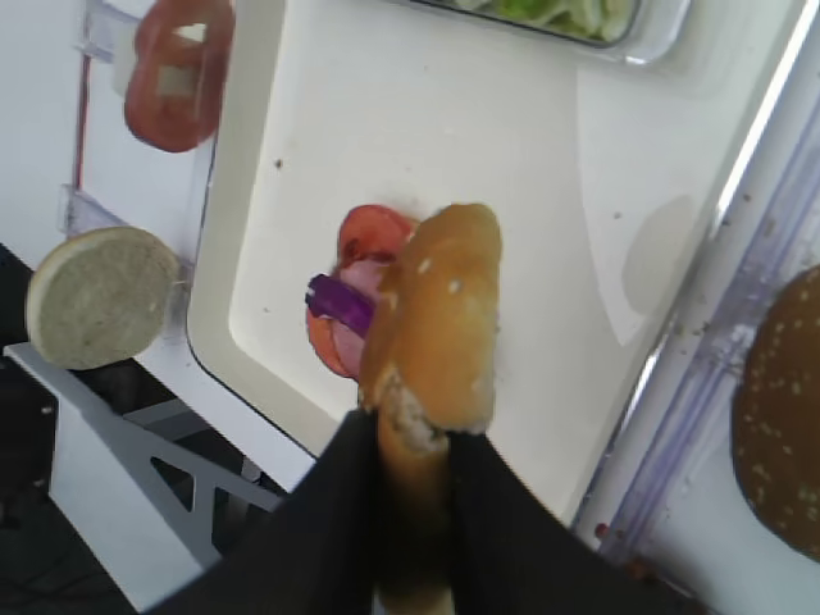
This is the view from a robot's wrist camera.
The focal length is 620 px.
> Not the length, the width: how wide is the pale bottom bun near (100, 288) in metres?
~0.084 m
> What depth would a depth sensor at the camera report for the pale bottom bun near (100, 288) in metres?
~0.372 m
